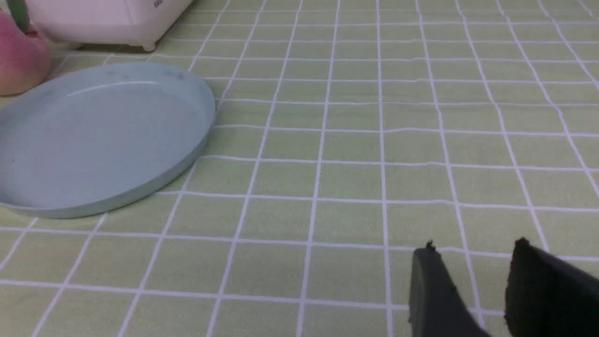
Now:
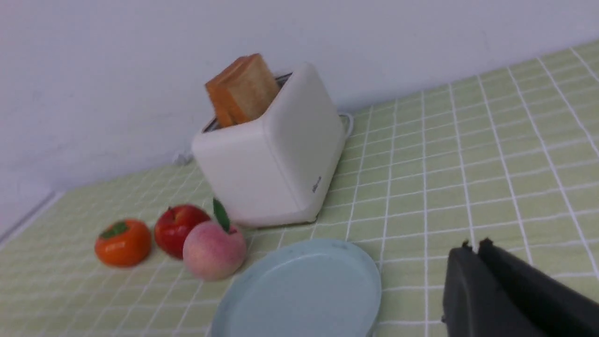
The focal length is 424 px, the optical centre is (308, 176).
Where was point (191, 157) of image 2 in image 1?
out of view
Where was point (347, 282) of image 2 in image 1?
[176, 113]
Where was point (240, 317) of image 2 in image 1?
[23, 135]
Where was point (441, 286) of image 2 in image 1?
[283, 129]
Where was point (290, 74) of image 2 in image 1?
out of view
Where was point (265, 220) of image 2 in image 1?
[84, 32]
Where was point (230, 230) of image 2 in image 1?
[28, 30]
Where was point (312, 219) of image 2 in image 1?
[150, 46]
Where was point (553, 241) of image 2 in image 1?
[407, 101]
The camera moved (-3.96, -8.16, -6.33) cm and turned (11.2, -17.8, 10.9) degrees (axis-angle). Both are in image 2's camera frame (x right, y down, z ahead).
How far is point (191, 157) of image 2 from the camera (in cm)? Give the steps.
Same point in image 1: out of view, so can't triangulate
Estimated depth ≈ 97.6 cm
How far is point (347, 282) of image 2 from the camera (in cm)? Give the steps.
Same point in image 1: (176, 113)
Lens distortion: small
Corrected for the turn = (176, 113) rotated by (-11.2, 17.8, -10.9) degrees = (311, 210)
Shift in y = 210 − 282 = -72 px
Pixels from centre = 210 − 176 = 34 px
Depth = (focal length × move down − pixels from centre × move ahead) / shift = (424 × (-8.16) − 34 × (-6.33)) / (-72) = (-3459.84 − (-215.22)) / (-72) = -3244.62 / (-72) = 45.1 cm
